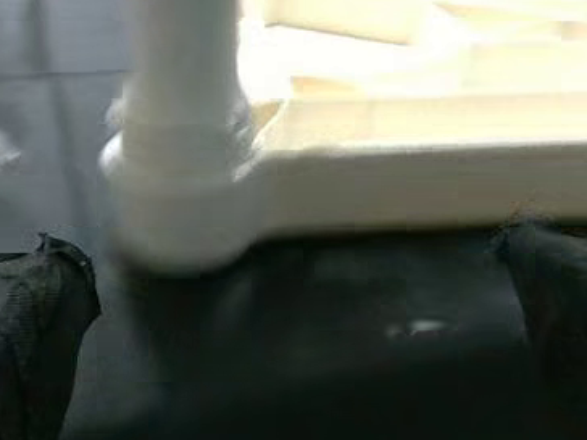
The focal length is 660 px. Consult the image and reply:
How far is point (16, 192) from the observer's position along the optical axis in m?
0.271

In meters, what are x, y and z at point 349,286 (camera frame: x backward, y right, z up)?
(-0.233, 0.019, -0.024)

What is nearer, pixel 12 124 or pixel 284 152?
pixel 284 152

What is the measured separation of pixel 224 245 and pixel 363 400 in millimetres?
72

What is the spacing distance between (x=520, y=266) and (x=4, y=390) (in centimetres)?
7.4

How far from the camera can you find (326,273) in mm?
237

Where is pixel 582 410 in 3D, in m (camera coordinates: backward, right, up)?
(-0.083, 0.035, -0.023)

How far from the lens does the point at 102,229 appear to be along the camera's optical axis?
25.1 centimetres

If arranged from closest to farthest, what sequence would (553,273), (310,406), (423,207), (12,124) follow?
(553,273) → (310,406) → (423,207) → (12,124)

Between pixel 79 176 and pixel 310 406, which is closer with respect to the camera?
pixel 310 406

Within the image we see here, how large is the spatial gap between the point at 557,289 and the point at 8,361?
0.070 meters

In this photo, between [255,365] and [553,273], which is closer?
[553,273]

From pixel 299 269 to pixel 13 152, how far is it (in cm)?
15.5

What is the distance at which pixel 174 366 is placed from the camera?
196 mm

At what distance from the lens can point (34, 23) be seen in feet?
1.538

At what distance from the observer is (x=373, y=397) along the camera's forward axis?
0.651 feet

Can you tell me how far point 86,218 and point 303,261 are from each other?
0.089m

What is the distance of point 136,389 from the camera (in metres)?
0.187

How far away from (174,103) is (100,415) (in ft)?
0.304

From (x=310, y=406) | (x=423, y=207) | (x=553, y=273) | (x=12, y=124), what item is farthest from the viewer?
(x=12, y=124)

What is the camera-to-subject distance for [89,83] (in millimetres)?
377

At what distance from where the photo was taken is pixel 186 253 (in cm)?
22.7

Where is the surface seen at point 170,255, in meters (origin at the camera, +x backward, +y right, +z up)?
(-0.227, -0.043, -0.013)
